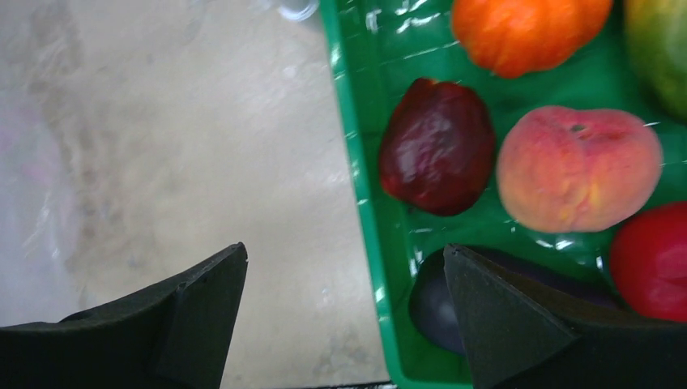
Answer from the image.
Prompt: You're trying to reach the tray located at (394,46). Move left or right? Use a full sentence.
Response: To bring the tool in line with the tray, nudge it right.

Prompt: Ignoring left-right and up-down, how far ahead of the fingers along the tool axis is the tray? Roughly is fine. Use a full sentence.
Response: The remaining forward travel before the fingers are even with the tray is 186 mm.

